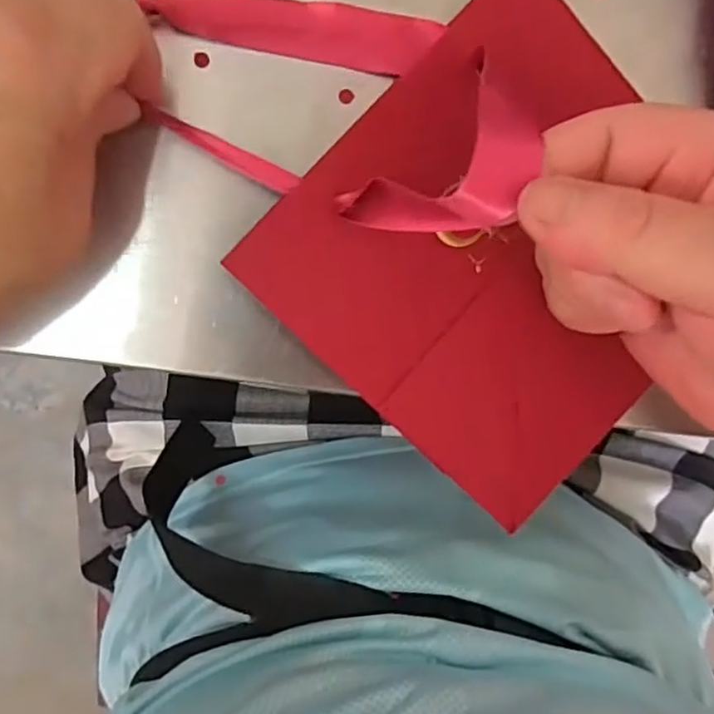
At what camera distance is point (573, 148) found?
0.170m

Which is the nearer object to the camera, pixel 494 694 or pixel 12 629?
pixel 494 694

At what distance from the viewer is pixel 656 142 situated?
0.166m

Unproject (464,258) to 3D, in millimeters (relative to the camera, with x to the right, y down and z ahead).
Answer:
(36, -34, 221)

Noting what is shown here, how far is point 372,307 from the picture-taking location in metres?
0.216

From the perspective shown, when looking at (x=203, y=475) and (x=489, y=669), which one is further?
(x=203, y=475)

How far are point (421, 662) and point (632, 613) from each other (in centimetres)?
11.1

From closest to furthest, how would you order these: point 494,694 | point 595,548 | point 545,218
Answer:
point 545,218 < point 494,694 < point 595,548

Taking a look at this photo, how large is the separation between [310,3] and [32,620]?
1050 millimetres

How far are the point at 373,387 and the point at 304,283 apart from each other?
0.137 ft

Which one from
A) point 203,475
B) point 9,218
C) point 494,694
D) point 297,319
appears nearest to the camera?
point 9,218

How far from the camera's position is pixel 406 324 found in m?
0.219

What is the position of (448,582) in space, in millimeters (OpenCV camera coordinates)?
(37, 90, 275)

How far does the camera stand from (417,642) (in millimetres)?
255

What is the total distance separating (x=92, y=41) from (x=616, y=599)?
0.293 metres

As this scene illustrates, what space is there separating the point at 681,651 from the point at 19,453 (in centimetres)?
93.9

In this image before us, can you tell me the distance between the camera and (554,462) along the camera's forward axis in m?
0.235

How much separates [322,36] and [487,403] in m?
0.134

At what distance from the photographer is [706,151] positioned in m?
0.163

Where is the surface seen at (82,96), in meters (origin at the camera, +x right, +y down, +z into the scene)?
(-0.061, -0.058, 0.140)

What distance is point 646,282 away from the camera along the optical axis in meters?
0.158

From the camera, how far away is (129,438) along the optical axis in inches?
15.55

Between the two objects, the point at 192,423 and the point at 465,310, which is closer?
the point at 465,310
